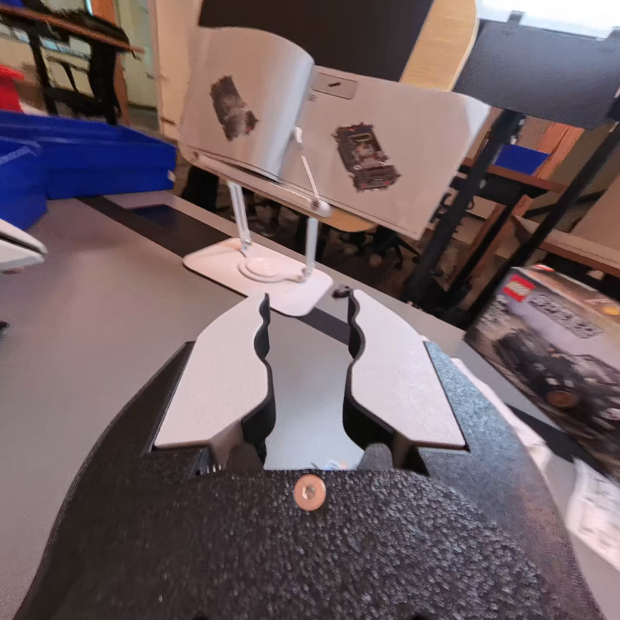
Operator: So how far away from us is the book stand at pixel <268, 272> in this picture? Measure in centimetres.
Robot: around 44.9 cm
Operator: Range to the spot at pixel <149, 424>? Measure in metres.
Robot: around 0.065 m
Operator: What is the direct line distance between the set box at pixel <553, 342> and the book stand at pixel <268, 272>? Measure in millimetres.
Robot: around 410 mm
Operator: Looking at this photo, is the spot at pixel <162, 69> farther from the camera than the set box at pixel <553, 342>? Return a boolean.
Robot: true
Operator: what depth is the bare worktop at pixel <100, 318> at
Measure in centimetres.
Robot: around 29.4 cm
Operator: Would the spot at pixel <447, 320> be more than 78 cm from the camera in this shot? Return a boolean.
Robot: true
